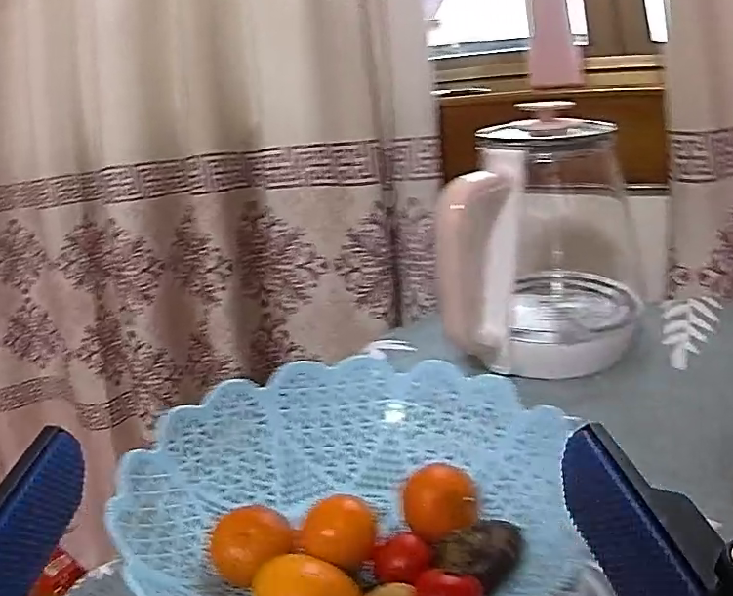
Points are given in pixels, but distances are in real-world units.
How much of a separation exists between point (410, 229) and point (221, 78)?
0.305m

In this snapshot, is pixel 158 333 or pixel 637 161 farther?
pixel 158 333

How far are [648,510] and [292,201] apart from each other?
2.171 ft

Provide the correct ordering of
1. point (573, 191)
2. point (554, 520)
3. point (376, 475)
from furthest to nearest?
point (573, 191) → point (376, 475) → point (554, 520)

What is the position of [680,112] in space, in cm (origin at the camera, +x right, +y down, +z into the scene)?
(31.2, -17.5, 51.4)

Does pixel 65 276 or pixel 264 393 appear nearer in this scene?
pixel 264 393

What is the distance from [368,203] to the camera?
2.210ft

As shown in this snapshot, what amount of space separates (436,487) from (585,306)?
0.905 ft

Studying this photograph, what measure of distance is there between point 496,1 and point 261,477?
729 millimetres

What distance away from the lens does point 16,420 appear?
3.512ft

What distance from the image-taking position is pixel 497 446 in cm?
31.3

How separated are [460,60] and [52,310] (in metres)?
0.888

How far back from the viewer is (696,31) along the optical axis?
477 mm

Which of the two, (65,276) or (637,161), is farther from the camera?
(65,276)

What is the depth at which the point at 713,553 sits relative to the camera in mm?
72

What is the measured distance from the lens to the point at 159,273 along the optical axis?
2.616ft

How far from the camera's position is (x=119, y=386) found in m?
0.990

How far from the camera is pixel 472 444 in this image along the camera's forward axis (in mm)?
323

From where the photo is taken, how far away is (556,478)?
0.877 feet

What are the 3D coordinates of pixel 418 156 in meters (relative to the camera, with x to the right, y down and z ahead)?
(0.061, -0.162, 0.682)

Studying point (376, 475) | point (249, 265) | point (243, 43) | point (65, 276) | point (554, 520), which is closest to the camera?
point (554, 520)

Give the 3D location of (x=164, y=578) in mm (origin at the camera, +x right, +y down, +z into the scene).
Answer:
(-82, 119, 224)

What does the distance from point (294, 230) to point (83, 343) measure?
1.604 feet
